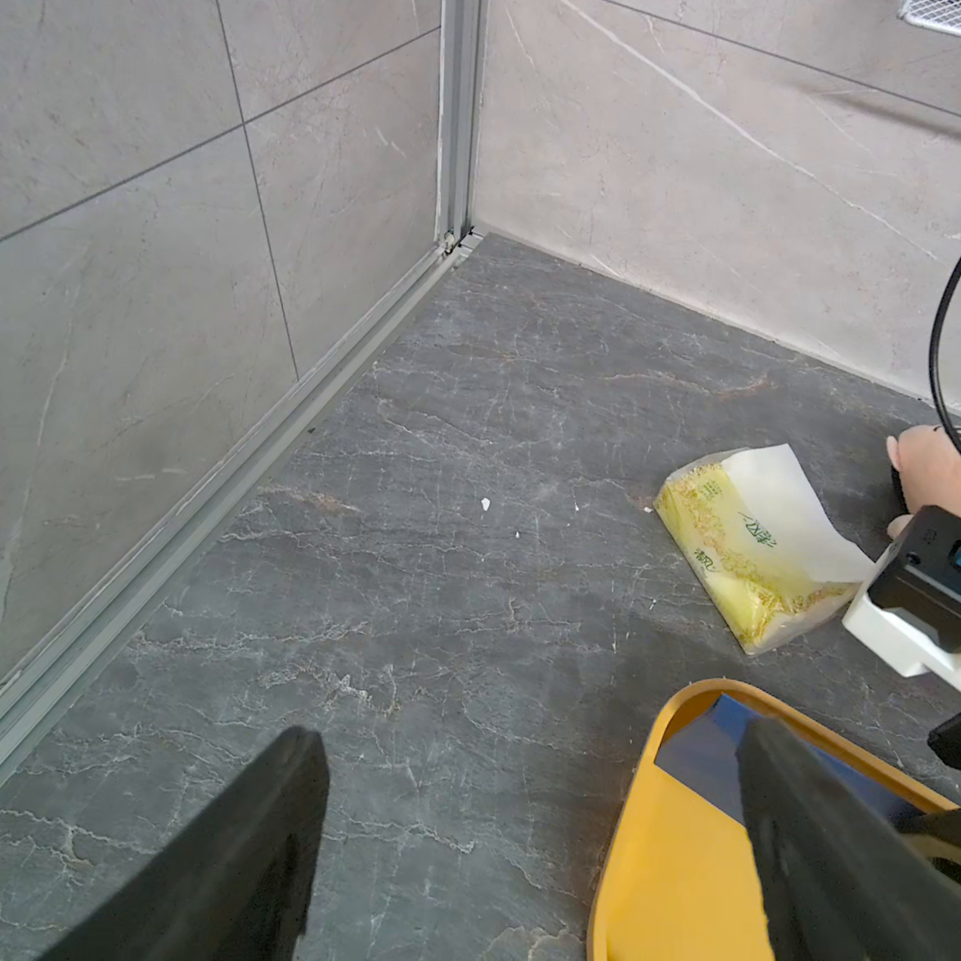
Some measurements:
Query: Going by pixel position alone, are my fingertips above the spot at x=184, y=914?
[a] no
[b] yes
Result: [b] yes
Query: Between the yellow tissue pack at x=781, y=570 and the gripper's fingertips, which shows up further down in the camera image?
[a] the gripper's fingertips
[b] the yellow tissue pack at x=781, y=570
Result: [a] the gripper's fingertips
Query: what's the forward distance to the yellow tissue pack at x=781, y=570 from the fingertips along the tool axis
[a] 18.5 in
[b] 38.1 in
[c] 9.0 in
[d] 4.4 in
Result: [c] 9.0 in
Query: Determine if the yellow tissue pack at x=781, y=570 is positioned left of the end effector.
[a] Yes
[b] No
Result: [b] No
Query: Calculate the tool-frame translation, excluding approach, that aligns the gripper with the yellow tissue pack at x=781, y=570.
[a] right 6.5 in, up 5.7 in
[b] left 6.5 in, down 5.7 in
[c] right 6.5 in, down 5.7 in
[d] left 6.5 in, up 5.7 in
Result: [c] right 6.5 in, down 5.7 in
